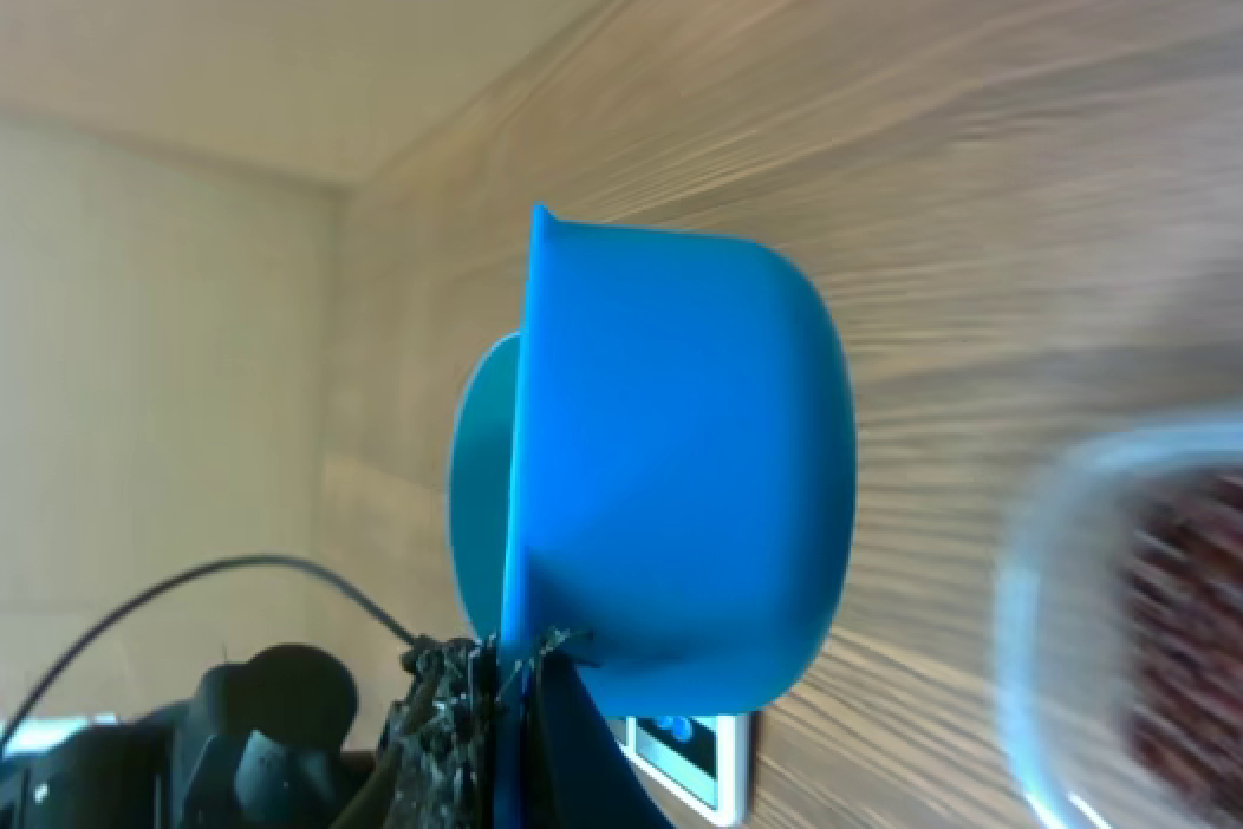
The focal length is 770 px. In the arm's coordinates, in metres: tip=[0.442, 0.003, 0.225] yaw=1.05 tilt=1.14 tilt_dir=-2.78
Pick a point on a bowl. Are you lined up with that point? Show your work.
Bowl: at (1062, 636)
Where the gripper would land if lowered straight down: (633, 670)
Gap right in the image ≈ -0.018 m (measured in the arm's xy plane; from this camera angle, the point appears right of the landing spot)
Gap up in the image ≈ -0.006 m (measured in the arm's xy plane; from this camera angle, the point appears above the landing spot)
Image right, in the arm's axes = (cos(yaw), sin(yaw)) = (cos(1.05), sin(1.05)) = (0.498, 0.867)
Image up, in the arm's axes = (-sin(yaw), cos(yaw)) = (-0.867, 0.498)
Move = gap right * image right + gap up * image up = -0.018 * (0.498, 0.867) + (-0.006) * (-0.867, 0.498) = (-0.004, -0.019) m
Target = tip + move = (0.442, 0.003) + (-0.004, -0.019) = (0.438, -0.016) m
Distance to move = sqrt((-0.004)^2 + (-0.019)^2) = 0.019 m
Lined up (within 0.02 m)? 0.019 < 0.02, so yes
